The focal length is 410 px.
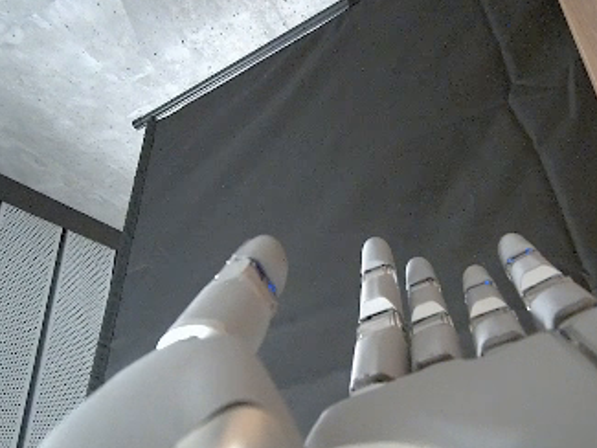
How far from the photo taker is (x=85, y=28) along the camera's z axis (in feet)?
3.458

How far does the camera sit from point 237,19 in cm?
101.0

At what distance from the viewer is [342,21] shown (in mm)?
860

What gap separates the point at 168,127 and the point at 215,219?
0.346 metres

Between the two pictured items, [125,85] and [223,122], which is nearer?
[223,122]

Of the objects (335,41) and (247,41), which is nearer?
(335,41)

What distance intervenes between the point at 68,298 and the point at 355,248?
1.131m

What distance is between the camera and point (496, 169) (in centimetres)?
51.5

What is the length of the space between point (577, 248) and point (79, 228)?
1.493 m

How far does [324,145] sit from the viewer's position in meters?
0.722

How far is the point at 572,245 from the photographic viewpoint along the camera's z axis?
0.419 m

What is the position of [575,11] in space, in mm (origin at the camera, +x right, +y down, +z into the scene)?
(359, -254, 494)

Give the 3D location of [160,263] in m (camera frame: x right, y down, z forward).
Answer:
(-0.241, 0.071, 0.811)

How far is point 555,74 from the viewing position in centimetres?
53.1

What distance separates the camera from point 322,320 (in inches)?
21.91

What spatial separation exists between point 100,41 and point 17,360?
0.798 m

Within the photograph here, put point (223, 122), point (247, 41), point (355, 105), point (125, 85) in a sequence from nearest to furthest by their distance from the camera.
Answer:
point (355, 105) < point (223, 122) < point (247, 41) < point (125, 85)

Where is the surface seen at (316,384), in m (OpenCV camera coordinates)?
(0.026, 0.190, 0.514)

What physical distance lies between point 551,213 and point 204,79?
903 millimetres

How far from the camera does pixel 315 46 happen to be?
0.871 m

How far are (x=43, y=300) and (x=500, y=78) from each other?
4.418 ft

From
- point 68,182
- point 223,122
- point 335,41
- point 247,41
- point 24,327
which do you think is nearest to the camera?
point 335,41

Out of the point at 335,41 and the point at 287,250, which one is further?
the point at 335,41
